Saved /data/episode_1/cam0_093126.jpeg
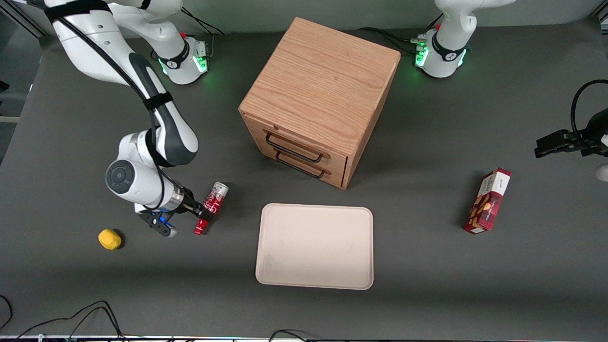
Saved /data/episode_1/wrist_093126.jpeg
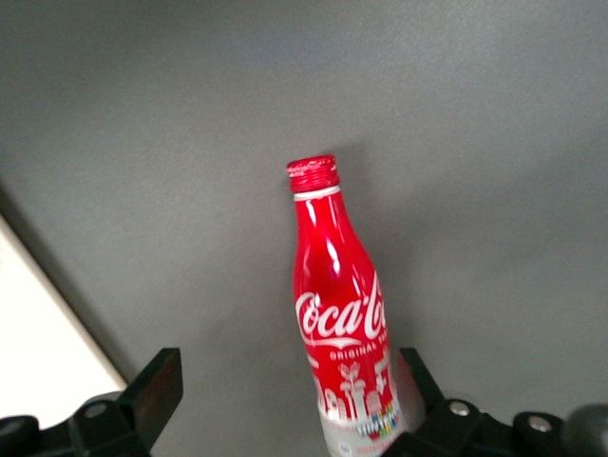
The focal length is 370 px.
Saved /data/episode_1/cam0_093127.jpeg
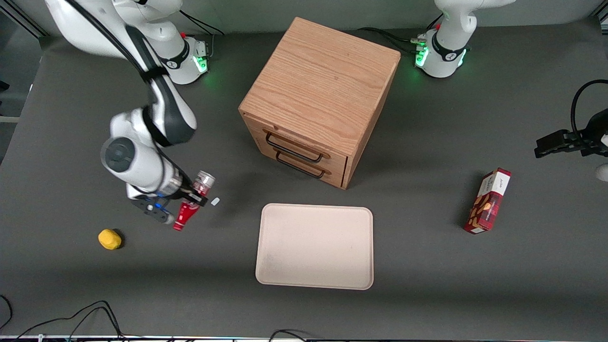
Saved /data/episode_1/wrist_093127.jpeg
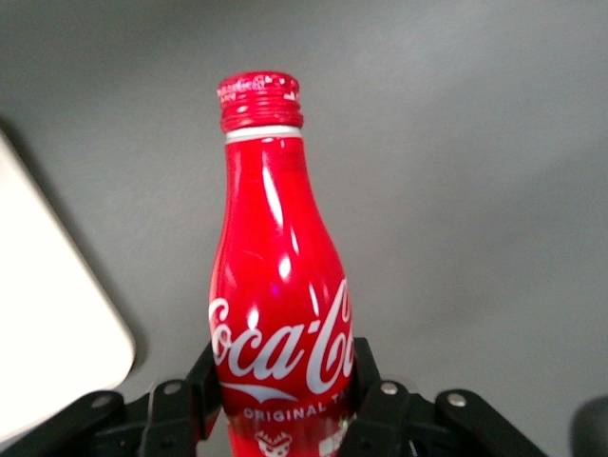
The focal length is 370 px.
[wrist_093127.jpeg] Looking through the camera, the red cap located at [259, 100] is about 0.109 metres away.
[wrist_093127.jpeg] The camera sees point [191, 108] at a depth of 0.305 metres.
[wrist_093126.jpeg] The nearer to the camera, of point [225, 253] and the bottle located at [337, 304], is the bottle located at [337, 304].
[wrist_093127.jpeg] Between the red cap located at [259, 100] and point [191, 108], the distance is 0.221 metres.
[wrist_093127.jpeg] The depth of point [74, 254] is 0.324 metres.
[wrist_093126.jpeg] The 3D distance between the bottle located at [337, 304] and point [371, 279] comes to 0.023 metres.
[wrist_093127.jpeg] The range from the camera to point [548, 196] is 0.311 metres.
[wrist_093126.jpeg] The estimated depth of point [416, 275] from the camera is 0.235 metres.
